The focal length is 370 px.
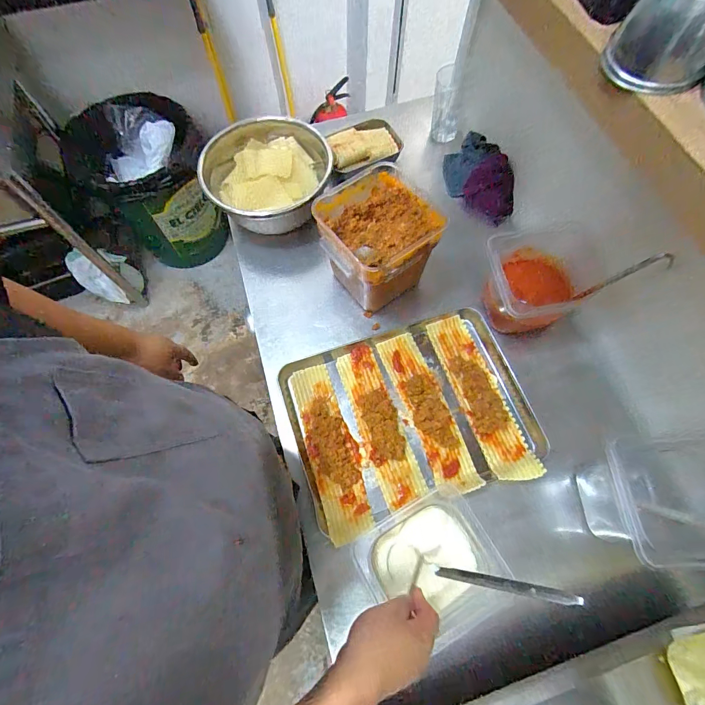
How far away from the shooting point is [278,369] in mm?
683

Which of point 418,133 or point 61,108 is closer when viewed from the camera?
point 418,133

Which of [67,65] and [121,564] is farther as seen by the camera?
[67,65]

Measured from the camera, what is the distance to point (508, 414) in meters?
0.646

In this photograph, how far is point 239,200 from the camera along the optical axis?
807mm

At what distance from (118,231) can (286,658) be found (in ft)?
4.853

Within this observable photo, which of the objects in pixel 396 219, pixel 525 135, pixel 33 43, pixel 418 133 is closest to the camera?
pixel 396 219

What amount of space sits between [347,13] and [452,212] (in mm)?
1086

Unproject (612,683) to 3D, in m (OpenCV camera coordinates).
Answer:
(0.300, 0.381, 0.429)

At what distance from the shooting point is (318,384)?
2.193ft

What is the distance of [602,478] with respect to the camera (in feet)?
1.937

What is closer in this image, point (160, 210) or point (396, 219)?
point (396, 219)

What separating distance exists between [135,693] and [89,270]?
4.890ft

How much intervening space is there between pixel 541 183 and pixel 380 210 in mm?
359

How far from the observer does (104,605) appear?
0.183 m

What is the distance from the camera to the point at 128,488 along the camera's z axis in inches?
8.25

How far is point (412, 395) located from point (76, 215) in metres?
1.425

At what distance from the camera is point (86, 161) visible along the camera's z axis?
49.67 inches

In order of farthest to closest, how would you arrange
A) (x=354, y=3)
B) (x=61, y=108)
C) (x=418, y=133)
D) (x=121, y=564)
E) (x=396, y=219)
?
(x=354, y=3), (x=61, y=108), (x=418, y=133), (x=396, y=219), (x=121, y=564)

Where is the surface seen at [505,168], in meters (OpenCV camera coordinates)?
(0.318, -0.383, 0.774)

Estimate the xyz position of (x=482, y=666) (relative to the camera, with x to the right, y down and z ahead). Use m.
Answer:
(0.177, 0.428, 0.508)

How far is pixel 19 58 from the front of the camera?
3.440 ft

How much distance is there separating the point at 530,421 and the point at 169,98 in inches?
57.48
